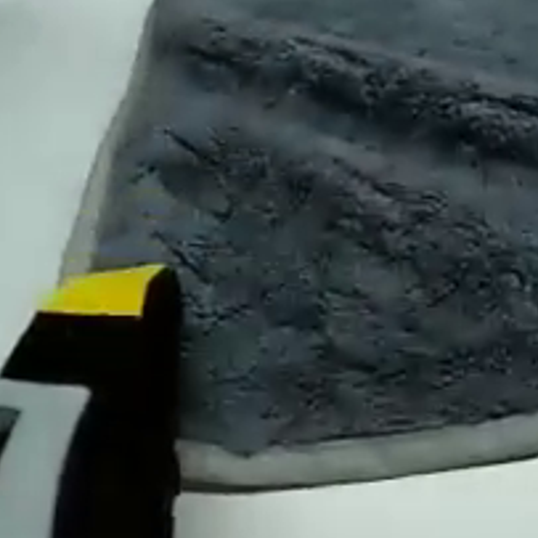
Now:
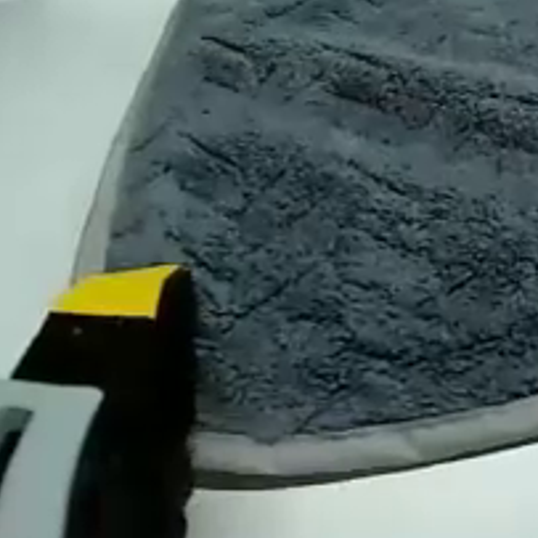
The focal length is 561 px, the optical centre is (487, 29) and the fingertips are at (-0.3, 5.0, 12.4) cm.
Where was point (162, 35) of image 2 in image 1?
[144, 39]
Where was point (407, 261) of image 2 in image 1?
[390, 269]
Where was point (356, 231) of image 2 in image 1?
[339, 237]
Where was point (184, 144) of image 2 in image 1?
[169, 144]
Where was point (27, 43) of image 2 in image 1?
[8, 51]
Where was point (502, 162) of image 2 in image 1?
[488, 174]
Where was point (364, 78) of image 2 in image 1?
[347, 83]
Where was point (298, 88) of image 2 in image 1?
[280, 93]
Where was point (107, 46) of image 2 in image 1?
[90, 51]
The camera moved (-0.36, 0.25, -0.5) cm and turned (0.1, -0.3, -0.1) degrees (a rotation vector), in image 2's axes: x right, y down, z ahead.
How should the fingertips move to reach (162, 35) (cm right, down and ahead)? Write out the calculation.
Match in image 1: (144, 39)
Lens distortion: too large to triangulate
Depth by eye ≈ 21.7 cm
Right of the camera ≈ -14.3 cm
Down from the camera ≈ 0.3 cm
From the fingertips = (right, down, depth) - fingertips = (-14.3, 0.3, 21.7) - (-0.3, 5.0, 12.4) = (-14.0, -4.7, 9.3) cm
Would closing now pinch that exact spot? no
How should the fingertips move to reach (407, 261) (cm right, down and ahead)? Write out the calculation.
Match in image 1: (390, 269)
Lens distortion: too large to triangulate
Depth by eye ≈ 12.5 cm
Right of the camera ≈ -1.9 cm
Down from the camera ≈ 5.5 cm
From the fingertips = (right, down, depth) - fingertips = (-1.9, 5.5, 12.5) - (-0.3, 5.0, 12.4) = (-1.6, 0.5, 0.1) cm
Would closing now pinch that exact spot? yes
